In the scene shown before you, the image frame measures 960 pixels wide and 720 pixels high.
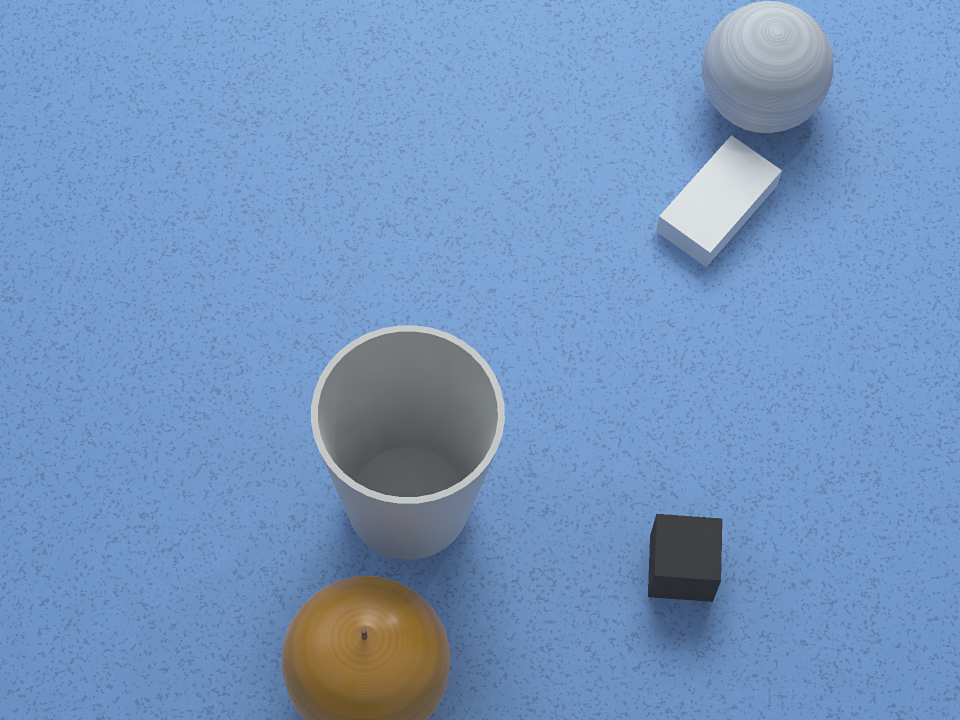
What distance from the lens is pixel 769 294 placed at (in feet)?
3.665

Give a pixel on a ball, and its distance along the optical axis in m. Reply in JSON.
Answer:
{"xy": [767, 66], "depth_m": 1.100}

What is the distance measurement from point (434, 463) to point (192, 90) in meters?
0.245

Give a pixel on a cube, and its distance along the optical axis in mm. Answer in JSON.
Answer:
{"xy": [685, 557], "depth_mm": 1026}

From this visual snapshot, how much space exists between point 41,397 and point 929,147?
47.1 cm

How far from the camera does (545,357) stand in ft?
3.607

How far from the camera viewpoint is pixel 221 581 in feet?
3.435

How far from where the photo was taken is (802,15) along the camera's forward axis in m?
1.115

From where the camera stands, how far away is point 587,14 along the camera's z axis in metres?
1.183

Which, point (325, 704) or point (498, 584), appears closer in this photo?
point (325, 704)

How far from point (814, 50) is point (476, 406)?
26.3 cm

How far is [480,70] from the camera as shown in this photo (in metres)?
1.167

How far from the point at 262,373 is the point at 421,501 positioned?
0.564 feet

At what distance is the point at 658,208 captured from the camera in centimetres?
113.6

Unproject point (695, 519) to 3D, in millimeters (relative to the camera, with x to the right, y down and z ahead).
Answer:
(100, 74, 1033)

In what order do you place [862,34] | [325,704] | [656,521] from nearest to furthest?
1. [325,704]
2. [656,521]
3. [862,34]

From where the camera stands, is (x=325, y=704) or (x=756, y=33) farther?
(x=756, y=33)

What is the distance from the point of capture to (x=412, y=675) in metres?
0.967

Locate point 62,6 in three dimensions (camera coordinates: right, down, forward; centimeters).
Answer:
(-22.1, -18.7, 117.6)
